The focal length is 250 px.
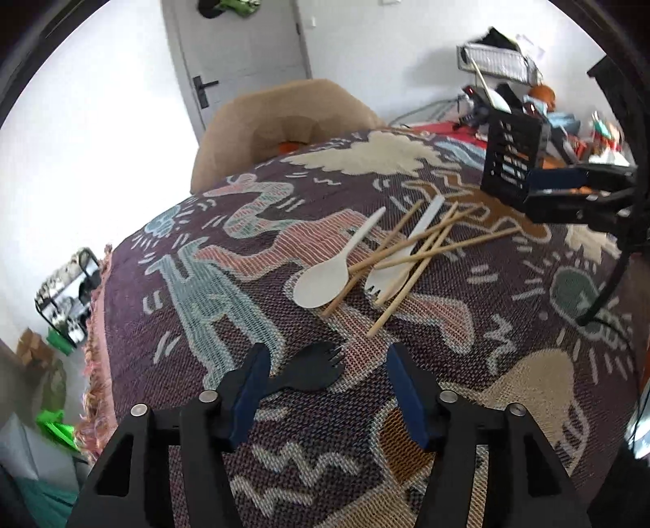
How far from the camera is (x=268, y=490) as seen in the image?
0.102m

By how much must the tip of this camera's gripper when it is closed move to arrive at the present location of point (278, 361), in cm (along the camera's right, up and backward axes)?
(-3.3, -1.8, -3.0)

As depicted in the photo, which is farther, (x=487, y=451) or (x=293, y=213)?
(x=293, y=213)

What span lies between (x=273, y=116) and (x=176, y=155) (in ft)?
3.429

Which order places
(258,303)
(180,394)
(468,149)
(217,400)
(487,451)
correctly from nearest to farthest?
(217,400) → (487,451) → (180,394) → (258,303) → (468,149)

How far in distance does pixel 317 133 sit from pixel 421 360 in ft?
2.192

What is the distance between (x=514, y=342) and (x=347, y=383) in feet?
0.396

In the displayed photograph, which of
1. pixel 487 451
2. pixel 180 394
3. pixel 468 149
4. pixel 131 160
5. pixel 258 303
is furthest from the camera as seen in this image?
pixel 131 160

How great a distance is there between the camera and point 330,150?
43.6cm

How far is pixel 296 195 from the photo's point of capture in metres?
0.318

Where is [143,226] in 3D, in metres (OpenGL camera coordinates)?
(-0.343, 0.104, -0.367)

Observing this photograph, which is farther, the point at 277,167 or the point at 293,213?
the point at 277,167

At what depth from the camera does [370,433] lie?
0.120 m

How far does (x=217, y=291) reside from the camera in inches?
8.41

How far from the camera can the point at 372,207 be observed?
272mm

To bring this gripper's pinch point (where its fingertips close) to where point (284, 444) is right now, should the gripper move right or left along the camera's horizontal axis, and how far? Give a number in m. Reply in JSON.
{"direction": "left", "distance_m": 0.025}

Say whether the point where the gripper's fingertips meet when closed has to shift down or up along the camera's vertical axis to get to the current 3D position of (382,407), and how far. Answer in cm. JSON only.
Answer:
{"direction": "down", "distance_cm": 3.7}

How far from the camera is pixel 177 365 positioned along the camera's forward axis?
6.49 inches

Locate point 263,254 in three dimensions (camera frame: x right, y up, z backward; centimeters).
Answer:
(-6.3, 2.7, -23.9)

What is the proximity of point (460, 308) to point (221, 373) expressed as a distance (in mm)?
180

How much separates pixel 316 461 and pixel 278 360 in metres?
0.072

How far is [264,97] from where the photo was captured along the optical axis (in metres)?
0.558

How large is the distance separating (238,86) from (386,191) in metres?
1.531

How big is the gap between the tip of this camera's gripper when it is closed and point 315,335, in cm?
4.0

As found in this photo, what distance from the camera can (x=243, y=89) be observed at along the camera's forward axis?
1169 mm

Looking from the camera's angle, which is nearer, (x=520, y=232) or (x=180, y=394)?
(x=180, y=394)

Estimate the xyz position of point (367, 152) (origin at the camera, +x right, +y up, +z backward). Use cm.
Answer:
(7.2, 23.5, -40.4)
